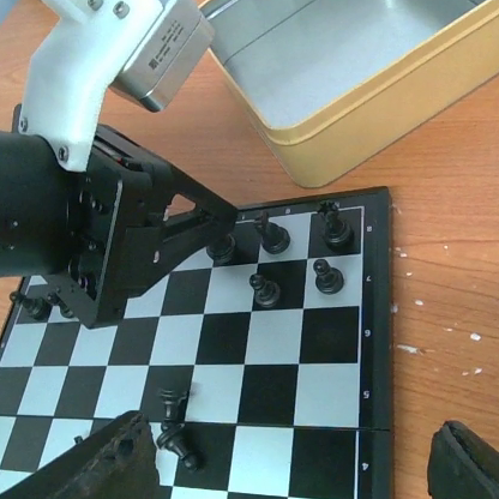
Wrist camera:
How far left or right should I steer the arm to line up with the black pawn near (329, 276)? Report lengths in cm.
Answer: Right: 1.8 cm.
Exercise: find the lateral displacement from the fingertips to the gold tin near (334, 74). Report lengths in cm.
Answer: Right: 2.8 cm.
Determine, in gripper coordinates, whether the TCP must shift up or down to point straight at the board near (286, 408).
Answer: Down.
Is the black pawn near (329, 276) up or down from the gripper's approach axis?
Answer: Down.
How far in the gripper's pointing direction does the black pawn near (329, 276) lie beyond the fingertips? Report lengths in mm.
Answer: 156 mm.
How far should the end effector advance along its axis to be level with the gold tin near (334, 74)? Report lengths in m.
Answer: 0.322 m.
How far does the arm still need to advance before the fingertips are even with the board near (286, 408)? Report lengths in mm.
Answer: 112 mm.
